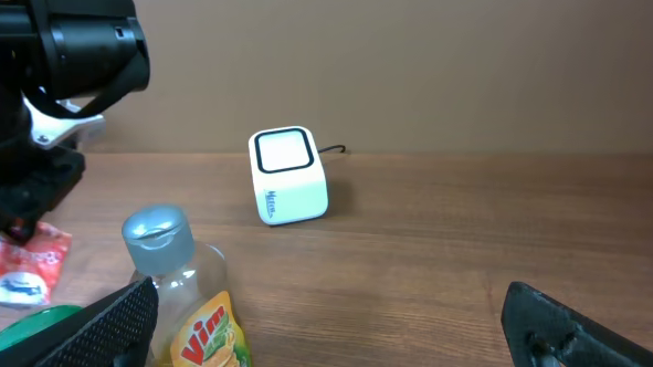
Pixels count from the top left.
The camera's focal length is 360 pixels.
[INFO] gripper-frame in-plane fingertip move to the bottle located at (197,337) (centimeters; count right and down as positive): (-7, 9)
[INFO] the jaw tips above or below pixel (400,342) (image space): above
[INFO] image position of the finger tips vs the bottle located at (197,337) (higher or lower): higher
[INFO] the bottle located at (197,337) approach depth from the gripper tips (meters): 0.06
